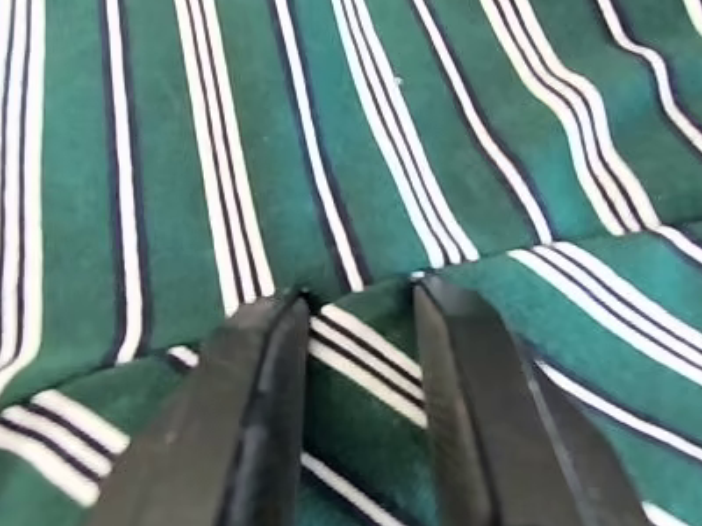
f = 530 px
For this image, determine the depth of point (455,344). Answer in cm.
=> 7.2 cm
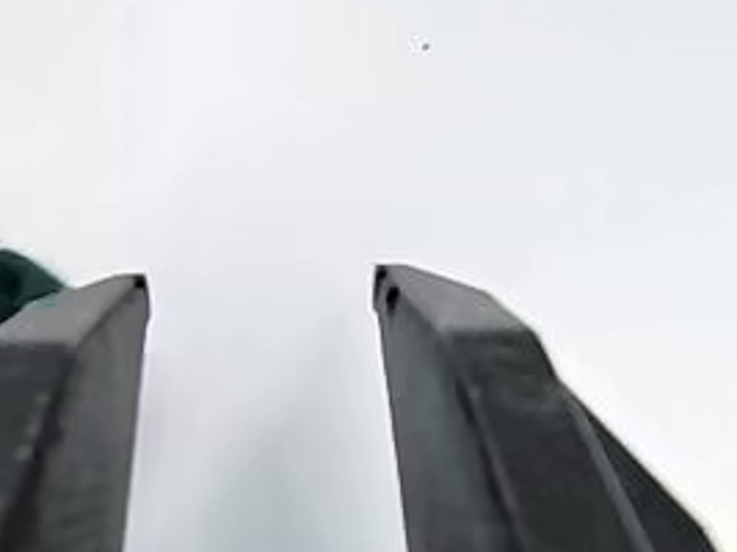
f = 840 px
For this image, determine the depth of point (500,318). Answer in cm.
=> 7.9 cm
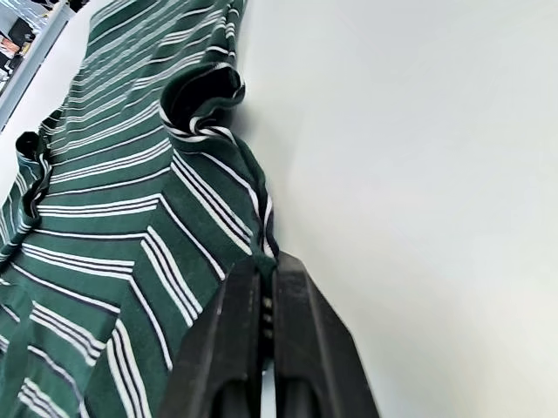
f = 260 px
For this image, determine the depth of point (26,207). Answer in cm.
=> 25.5 cm
